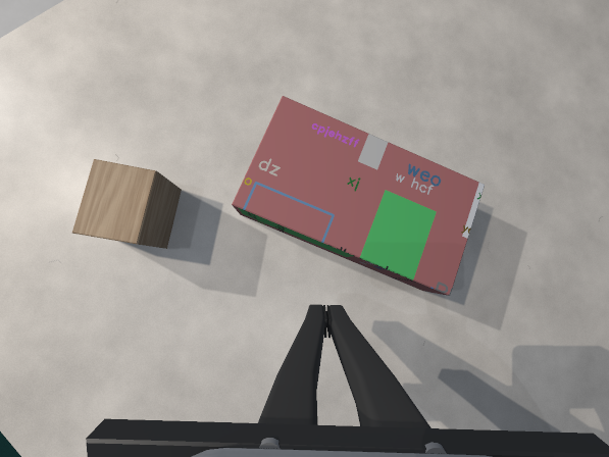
Question: the camera and the spot at pixel column 295, row 158 less than 35 cm apart?
Answer: Yes

Question: Tell me how far it is between the spot at pixel column 50, row 343 and the block seen at column 128, row 205. Report lengths in centimeters. Leave out the unit.
Answer: 12.3

Question: In terms of distance to the camera, which is greater: the spot at pixel column 557, row 357 or the block seen at column 128, row 205?
Answer: spot at pixel column 557, row 357

Question: Estimate depth: the box seen at column 360, row 198. Report lengths in centimeters. Leave out the unit.
Answer: 18.7

Question: Checking: how far is the spot at pixel column 50, row 343 from my camera right now, in centimeters? Leave out the unit.
Answer: 19.4

Question: Who's closer to the camera, the spot at pixel column 292, row 218 or the spot at pixel column 340, row 271?
Answer: spot at pixel column 292, row 218

Question: Find the depth of the spot at pixel column 449, row 353. Report lengths in centimeters. Leave out the unit.
Answer: 21.3

